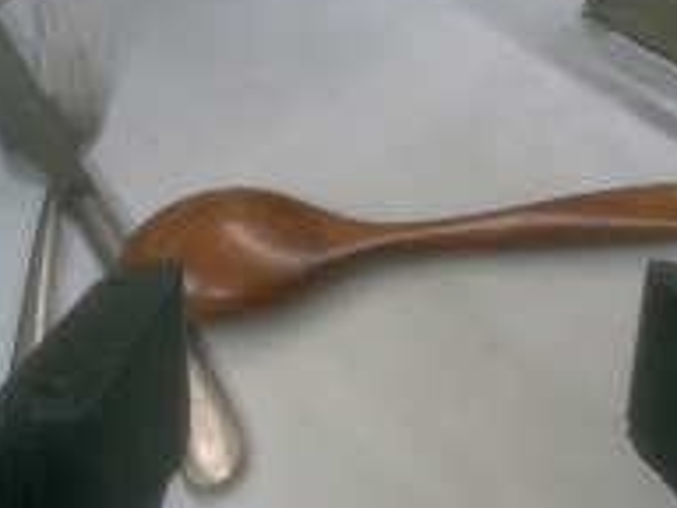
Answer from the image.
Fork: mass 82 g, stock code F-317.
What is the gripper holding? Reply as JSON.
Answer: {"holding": null}
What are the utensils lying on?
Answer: A plain whitish surface
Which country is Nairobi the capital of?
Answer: Nairobi is the capital of Kenya.
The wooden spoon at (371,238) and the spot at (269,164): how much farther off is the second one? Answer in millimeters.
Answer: 36 millimeters
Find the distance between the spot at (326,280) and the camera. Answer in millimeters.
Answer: 226 millimeters
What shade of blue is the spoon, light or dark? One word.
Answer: Brown
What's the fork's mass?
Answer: The fork's mass is 82 g.
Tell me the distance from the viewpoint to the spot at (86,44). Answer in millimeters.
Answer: 294 millimeters
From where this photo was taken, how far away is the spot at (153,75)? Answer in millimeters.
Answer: 281 millimeters
